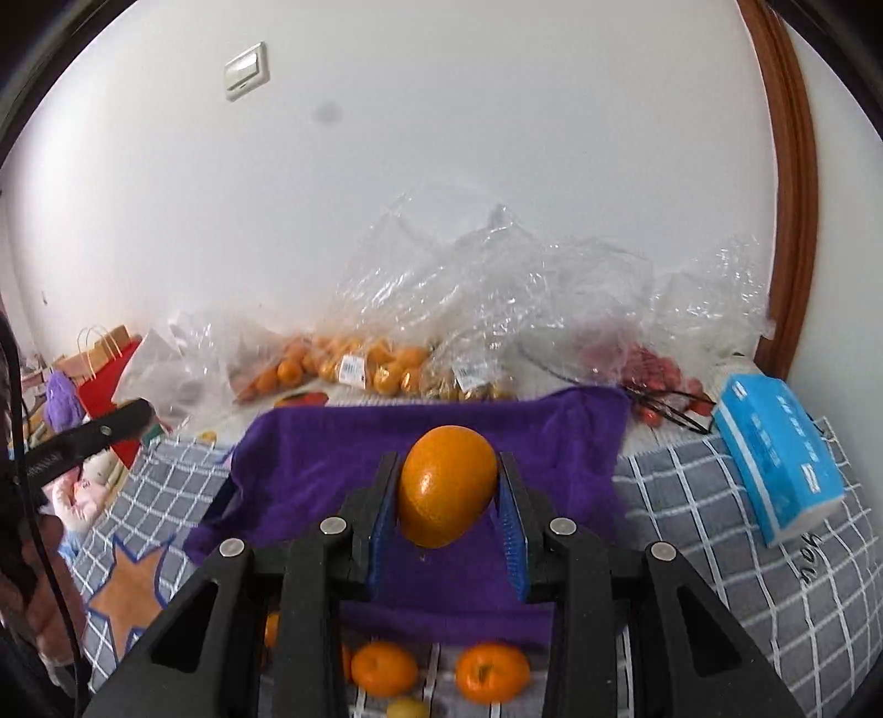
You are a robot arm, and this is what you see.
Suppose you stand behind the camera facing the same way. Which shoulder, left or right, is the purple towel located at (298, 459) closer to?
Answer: Left.
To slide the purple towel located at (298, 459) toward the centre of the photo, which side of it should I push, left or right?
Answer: Left.
